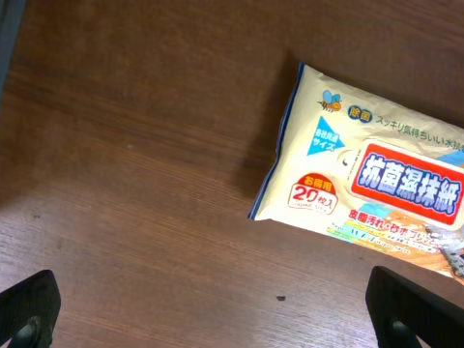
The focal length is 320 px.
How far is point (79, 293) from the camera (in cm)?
28.8
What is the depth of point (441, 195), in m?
0.25
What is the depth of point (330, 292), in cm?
29.5
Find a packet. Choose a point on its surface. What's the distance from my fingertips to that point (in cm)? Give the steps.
Where the fingertips would meet: pixel (211, 285), depth: about 9.5 cm
Packet: pixel (387, 180), depth: about 25.5 cm
Ahead = object depth - fingertip depth = 25.5 - 9.5 = 16.0 cm
Right of the fingertips: about 14.1 cm
Down from the fingertips: about -2.9 cm
Distance = sqrt(ahead^2 + right^2 + down^2) = sqrt(16.0^2 + 14.1^2 + (-2.9)^2) = 21.5 cm
